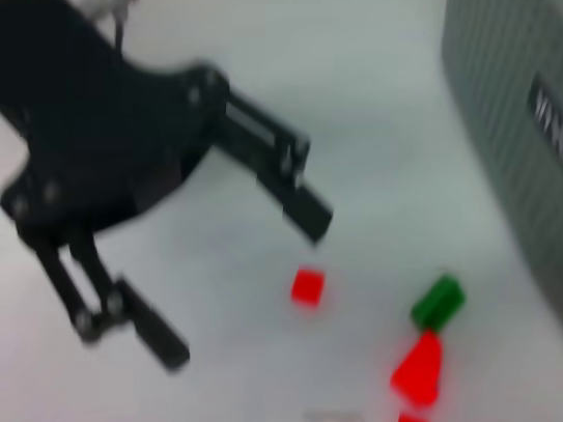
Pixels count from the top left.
To fit around the green block at x=437, y=308, the fingers should spread 1.7 cm.
The real-world length of the green block at x=437, y=308 comes to approximately 3.3 cm.
The small red block at x=309, y=280 measures 1.5 cm across.
